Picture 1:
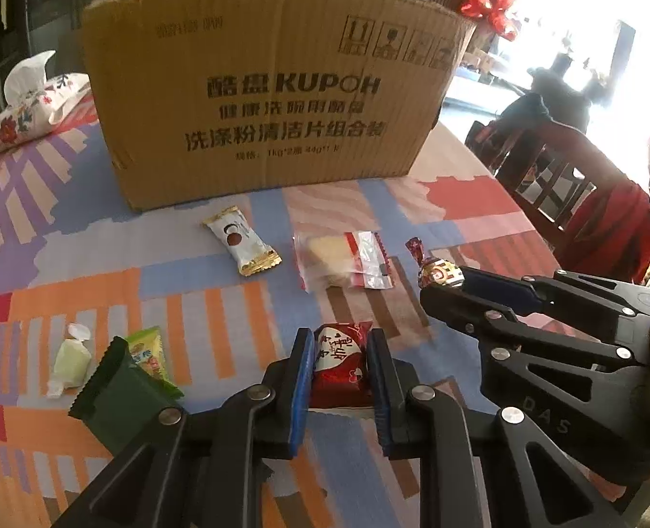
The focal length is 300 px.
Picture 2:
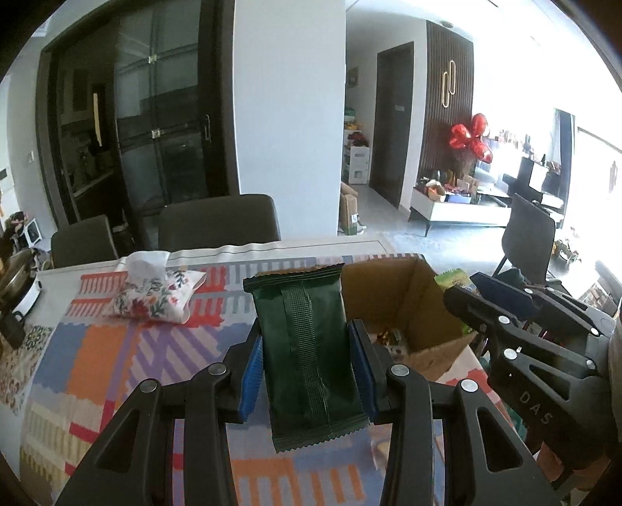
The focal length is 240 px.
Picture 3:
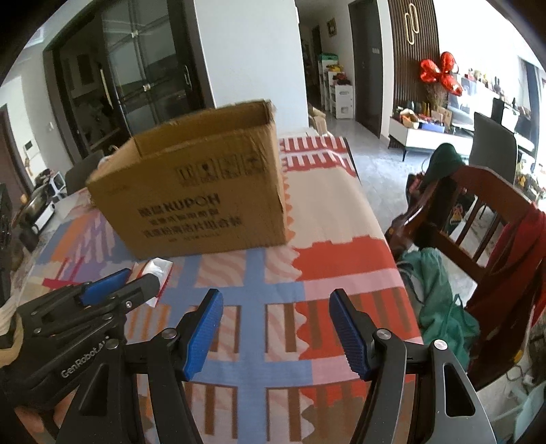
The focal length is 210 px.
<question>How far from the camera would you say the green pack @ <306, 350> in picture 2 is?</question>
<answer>approx. 0.108m</answer>
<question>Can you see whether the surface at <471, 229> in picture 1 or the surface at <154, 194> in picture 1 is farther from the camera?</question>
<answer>the surface at <471, 229> in picture 1</answer>
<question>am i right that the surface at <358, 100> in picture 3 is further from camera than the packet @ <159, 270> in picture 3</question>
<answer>yes</answer>
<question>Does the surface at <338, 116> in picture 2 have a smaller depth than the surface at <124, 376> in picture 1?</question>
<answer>no</answer>
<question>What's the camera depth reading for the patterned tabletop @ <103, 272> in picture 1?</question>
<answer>approx. 0.155m</answer>
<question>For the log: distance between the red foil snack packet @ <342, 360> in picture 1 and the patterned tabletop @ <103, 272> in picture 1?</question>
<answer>approx. 0.161m</answer>
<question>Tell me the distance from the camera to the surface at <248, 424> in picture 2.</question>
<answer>approx. 0.265m</answer>
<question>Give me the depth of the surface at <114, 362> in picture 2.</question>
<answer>approx. 0.307m</answer>
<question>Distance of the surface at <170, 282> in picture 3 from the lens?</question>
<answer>approx. 0.243m</answer>
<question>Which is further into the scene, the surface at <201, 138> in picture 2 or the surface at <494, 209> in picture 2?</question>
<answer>the surface at <494, 209> in picture 2</answer>
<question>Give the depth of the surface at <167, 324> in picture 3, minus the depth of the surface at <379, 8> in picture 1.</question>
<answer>0.088m</answer>
